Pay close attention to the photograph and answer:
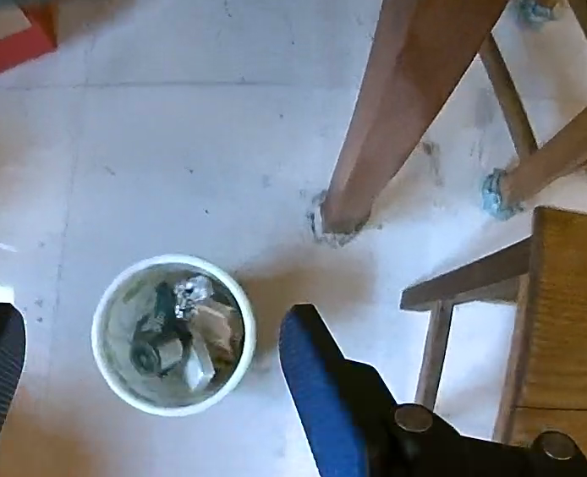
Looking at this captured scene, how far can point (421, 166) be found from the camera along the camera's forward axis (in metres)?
0.783

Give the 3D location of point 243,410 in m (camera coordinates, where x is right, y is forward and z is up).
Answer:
(-0.061, 0.711, -0.243)

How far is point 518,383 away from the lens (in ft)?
0.994

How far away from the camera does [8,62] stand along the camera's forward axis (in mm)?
762

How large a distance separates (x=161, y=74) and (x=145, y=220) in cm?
24.4

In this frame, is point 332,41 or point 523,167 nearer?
point 523,167

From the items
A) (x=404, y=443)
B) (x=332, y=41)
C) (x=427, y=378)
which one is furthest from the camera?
(x=332, y=41)

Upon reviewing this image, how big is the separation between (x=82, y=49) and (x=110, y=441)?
0.645 metres

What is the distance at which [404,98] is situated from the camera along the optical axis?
30.2cm

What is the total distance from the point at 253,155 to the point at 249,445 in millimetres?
425

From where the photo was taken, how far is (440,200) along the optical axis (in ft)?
2.542

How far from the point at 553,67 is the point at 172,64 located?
26.15 inches

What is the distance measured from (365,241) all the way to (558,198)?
0.345 meters

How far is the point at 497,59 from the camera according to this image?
0.655 m

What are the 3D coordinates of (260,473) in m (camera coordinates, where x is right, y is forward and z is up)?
(-0.030, 0.698, -0.336)

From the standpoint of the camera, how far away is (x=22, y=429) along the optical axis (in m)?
0.687

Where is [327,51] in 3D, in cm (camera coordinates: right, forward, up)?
(6.5, 81.0, 29.8)

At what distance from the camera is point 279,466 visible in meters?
0.701

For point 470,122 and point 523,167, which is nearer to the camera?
point 523,167

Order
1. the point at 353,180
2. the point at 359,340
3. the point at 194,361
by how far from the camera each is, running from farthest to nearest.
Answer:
the point at 359,340 > the point at 194,361 > the point at 353,180

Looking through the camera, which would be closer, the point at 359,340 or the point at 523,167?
the point at 523,167

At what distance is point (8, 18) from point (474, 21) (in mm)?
712

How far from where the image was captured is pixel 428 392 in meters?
0.540
